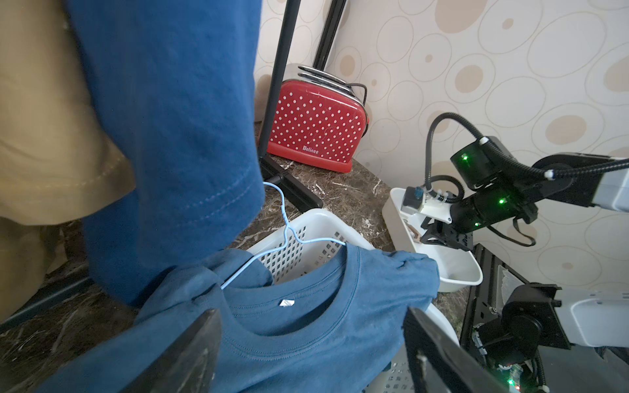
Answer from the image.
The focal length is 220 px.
**Question:** does the blue t-shirt at x=317, y=346 fall within 380 millimetres of gripper tips
**Answer:** yes

